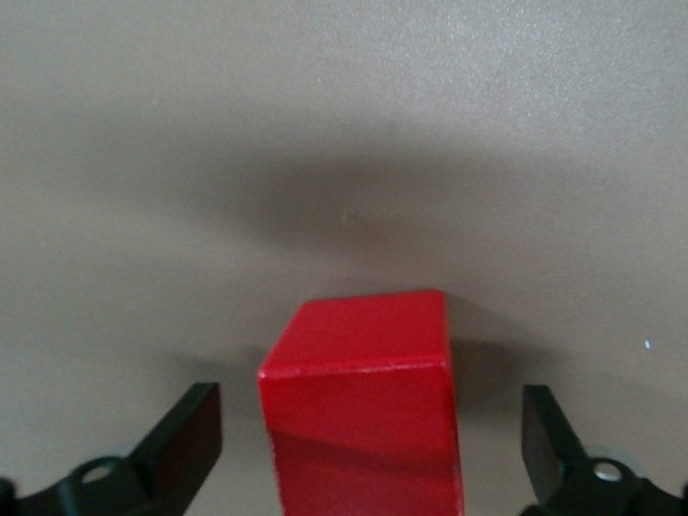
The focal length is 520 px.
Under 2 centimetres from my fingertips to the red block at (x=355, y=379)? No.
